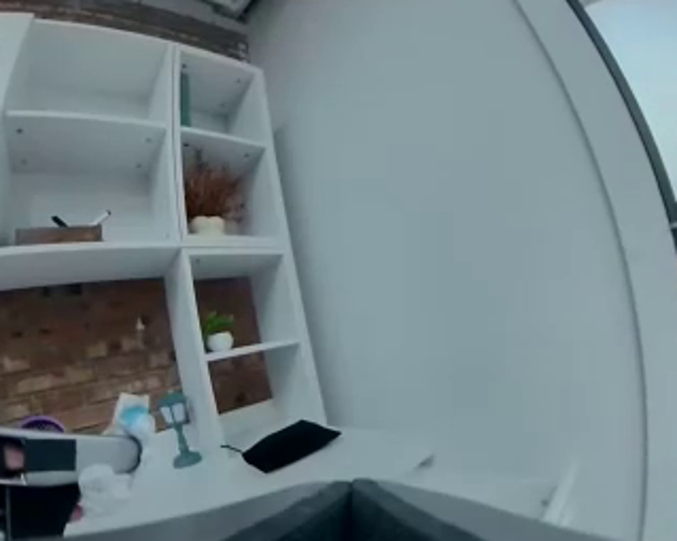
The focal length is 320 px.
In this picture, how far from the camera is the point at (417, 143)?
[A] 29.4 in [B] 51.2 in
[A]
How far does the point at (325, 438) lie from the point of view of this shot?
[A] 41.4 in [B] 25.0 in [C] 15.1 in
[B]
What's the camera's distance to the point at (143, 130)?
[A] 16.2 in [B] 48.4 in [C] 9.4 in [D] 28.0 in
[D]
what is distance of the point at (85, 215) to the camera
[A] 62.7 in [B] 29.8 in
[B]
Can you see whether the point at (240, 132) or the point at (395, 138) is farther from the camera?
[A] the point at (240, 132) [B] the point at (395, 138)
[A]
In this picture, how far from the camera is the point at (603, 478)?
[A] 17.1 in [B] 36.8 in
[A]
How long would a straight line from the point at (143, 130) to the point at (325, 438) be?
[A] 64.0 in [B] 33.3 in
[B]
